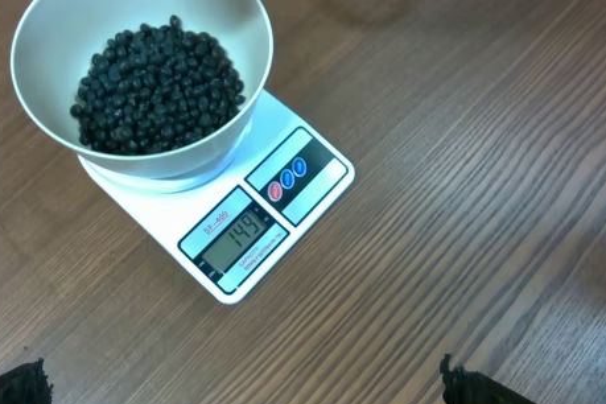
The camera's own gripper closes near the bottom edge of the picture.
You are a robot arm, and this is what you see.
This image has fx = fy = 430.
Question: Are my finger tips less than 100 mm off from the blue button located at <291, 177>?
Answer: No

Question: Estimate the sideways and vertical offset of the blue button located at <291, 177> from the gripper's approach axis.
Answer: Right: 26 mm, down: 33 mm

